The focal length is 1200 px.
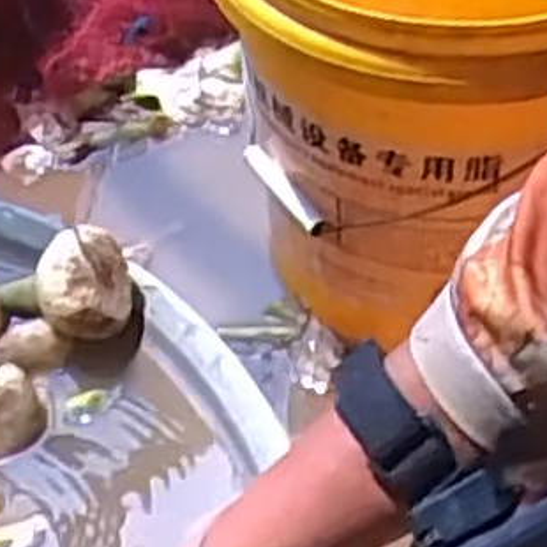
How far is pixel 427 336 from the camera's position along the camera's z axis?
0.429 meters

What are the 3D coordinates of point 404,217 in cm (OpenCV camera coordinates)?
(8.2, -3.5, 74.6)

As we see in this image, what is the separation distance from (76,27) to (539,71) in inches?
22.06

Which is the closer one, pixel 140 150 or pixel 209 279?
pixel 209 279

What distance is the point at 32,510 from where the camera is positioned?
0.633 metres

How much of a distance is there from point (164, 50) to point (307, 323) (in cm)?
36.9

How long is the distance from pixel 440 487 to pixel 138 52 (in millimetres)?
745

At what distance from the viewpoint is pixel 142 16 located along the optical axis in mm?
1085

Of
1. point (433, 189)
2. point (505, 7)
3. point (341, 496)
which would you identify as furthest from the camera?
point (505, 7)

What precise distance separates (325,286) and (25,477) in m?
0.292

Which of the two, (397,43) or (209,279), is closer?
(397,43)

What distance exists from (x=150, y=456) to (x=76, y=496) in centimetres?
4.1

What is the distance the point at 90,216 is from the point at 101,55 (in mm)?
159

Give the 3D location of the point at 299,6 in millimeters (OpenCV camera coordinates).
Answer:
(13, -142, 631)

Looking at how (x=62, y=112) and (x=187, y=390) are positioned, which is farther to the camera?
(x=62, y=112)

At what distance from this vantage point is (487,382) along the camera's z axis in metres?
0.420

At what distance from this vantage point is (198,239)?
959 millimetres

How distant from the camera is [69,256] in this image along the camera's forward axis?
2.172ft

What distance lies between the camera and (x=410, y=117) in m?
0.668

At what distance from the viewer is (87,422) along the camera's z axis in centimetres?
65.2

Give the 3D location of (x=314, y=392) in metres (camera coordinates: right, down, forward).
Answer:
(0.030, 0.085, 0.869)

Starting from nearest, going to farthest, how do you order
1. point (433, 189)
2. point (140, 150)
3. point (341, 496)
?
point (341, 496) → point (433, 189) → point (140, 150)

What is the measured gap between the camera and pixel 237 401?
0.651 metres
